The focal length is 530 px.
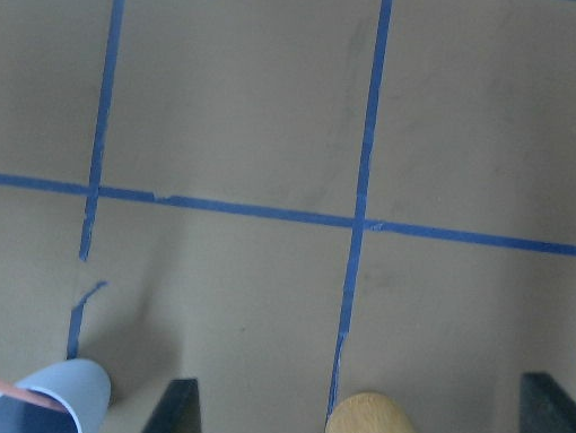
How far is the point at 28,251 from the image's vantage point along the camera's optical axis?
493 mm

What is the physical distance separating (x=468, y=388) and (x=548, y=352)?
0.084 metres

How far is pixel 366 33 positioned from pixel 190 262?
0.267 m

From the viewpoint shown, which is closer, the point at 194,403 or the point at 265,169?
the point at 194,403

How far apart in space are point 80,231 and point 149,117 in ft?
0.399

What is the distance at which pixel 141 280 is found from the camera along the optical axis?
0.492 metres

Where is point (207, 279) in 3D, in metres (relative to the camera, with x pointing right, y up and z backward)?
(-0.074, -0.058, -0.491)

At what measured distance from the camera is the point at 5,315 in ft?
1.628

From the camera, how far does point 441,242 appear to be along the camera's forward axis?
1.597 ft

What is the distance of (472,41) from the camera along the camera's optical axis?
1.566 ft

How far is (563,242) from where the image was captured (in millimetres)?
485

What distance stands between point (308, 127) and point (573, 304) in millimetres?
302

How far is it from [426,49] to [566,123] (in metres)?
0.151

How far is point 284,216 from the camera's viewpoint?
488 millimetres

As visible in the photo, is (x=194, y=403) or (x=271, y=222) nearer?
(x=194, y=403)

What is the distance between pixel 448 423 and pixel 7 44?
0.536m

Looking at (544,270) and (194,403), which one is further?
(544,270)

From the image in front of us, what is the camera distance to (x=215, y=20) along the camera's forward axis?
480 mm

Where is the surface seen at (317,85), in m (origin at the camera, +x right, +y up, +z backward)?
(0.028, 0.121, -0.481)

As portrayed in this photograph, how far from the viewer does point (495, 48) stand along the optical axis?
477mm

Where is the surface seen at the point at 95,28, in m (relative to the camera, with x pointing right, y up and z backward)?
(-0.175, 0.171, -0.482)
